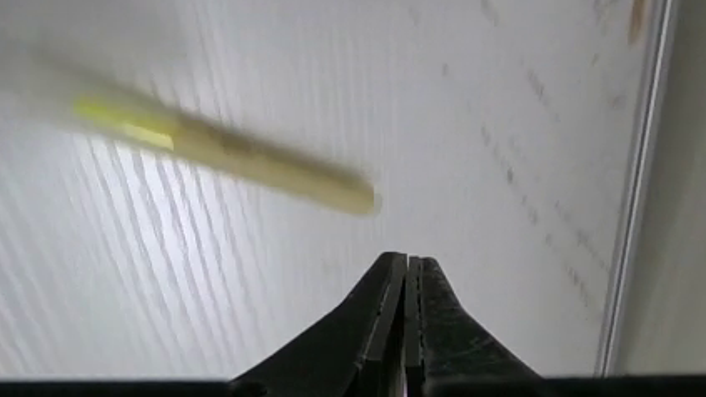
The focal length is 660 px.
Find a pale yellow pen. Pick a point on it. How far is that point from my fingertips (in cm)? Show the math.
Where the fingertips would meet: pixel (406, 267), depth ≈ 14.9 cm
Pale yellow pen: pixel (114, 110), depth ≈ 17.5 cm
Forward = object depth − fingertip depth = 17.5 − 14.9 = 2.6 cm
Right of the fingertips ≈ -8.0 cm
Down from the fingertips ≈ -3.9 cm
Straight-line distance = √(forward² + right² + down²) = √(2.6² + (-8.0)² + (-3.9)²) = 9.3 cm
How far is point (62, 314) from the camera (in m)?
0.190
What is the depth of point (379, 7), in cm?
21.3
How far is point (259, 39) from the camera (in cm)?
19.2
